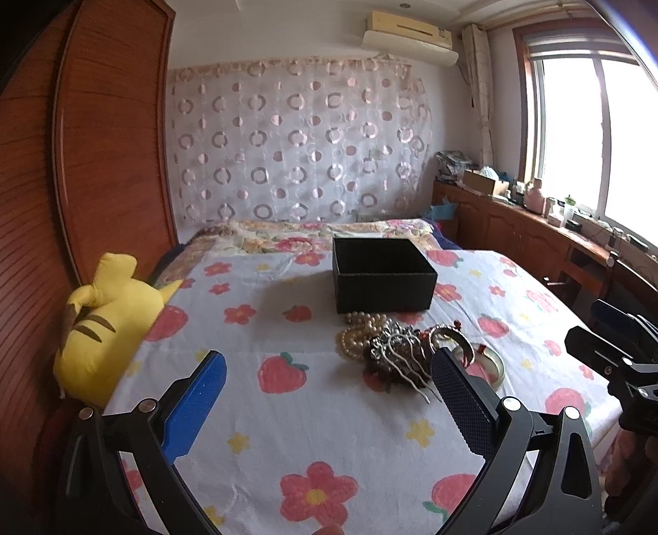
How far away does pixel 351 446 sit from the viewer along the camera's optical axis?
169 millimetres

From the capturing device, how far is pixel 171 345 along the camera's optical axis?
0.846ft

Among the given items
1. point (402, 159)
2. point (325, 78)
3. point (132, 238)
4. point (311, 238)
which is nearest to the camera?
point (132, 238)

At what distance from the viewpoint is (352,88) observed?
1670 millimetres

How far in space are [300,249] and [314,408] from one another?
3.371 feet

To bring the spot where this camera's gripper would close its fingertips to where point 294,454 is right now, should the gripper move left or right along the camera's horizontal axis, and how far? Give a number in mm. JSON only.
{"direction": "left", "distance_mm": 27}

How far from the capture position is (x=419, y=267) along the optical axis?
358 millimetres

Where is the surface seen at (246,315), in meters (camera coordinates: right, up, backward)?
(-0.107, -0.046, -0.317)

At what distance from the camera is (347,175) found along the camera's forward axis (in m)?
2.06

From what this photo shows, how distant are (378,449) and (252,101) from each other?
225.4cm

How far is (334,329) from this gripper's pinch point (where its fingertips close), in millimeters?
168

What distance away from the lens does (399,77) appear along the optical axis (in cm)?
163.9

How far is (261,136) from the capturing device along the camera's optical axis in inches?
70.39

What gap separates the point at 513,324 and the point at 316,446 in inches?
12.15

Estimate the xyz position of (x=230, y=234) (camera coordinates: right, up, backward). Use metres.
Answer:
(-0.518, 0.241, -1.256)

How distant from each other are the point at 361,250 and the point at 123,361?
545 mm

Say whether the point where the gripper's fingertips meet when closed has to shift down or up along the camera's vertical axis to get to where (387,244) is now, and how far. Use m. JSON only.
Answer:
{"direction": "up", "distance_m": 0.094}

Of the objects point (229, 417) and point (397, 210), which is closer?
point (229, 417)

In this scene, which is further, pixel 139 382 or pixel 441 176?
pixel 441 176

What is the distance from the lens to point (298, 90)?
1633mm

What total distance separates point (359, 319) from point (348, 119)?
2.05m

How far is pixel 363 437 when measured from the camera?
177 mm

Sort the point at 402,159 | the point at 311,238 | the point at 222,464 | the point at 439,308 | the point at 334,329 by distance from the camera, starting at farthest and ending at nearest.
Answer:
the point at 402,159 > the point at 311,238 > the point at 439,308 > the point at 334,329 > the point at 222,464

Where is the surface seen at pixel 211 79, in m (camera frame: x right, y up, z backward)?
(-0.979, 1.675, -1.443)

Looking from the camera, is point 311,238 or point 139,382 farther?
point 311,238

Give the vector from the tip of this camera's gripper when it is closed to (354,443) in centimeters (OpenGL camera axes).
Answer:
(2.1, -9.6, -4.2)

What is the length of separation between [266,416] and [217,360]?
0.404 feet
